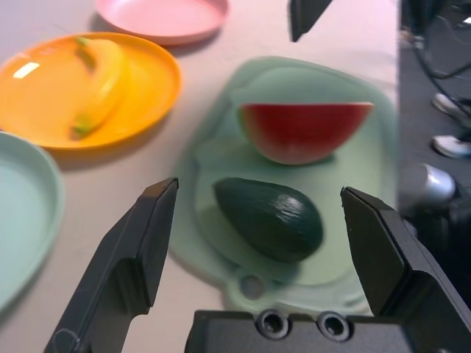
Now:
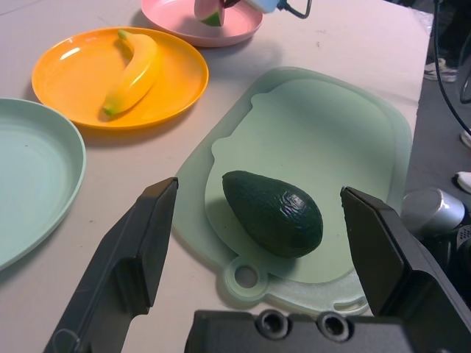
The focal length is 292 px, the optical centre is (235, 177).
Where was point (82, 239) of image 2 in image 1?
[71, 273]
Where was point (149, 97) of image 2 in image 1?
[121, 107]
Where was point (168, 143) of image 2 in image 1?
[149, 154]
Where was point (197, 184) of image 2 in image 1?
[186, 196]
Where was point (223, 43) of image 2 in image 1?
[192, 39]
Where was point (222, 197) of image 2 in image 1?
[215, 207]
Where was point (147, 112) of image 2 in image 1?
[121, 124]
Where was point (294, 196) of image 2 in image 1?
[290, 199]
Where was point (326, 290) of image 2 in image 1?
[334, 289]
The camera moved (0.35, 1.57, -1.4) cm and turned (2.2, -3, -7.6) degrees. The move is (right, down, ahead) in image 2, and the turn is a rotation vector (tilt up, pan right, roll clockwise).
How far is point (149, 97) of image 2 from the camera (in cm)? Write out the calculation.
In image 1: (121, 107)
Lens distortion: small
Corrected for the turn = (121, 107) rotated by (-2.2, 3, 7.6) degrees = (148, 107)
Parallax in y = 107 − 97 = 10 px
Pixels from centre = 107 − 177 = -70 px
Depth = (focal length × move down − pixels from centre × move ahead) / parallax = (292 × 1.57 − (-70) × (-1.4)) / 10 = (458.44 − 98) / 10 = 360.44 / 10 = 36.0 cm
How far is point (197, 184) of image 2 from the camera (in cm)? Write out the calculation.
In image 1: (186, 196)
Lens distortion: small
Corrected for the turn = (186, 196) rotated by (-2.2, 3, 7.6) degrees = (199, 201)
Parallax in y = 201 − 184 = 17 px
Pixels from centre = 201 − 177 = 24 px
Depth = (focal length × move down − pixels from centre × move ahead) / parallax = (292 × 1.57 − 24 × (-1.4)) / 17 = (458.44 − (-33.6)) / 17 = 492.04 / 17 = 28.9 cm
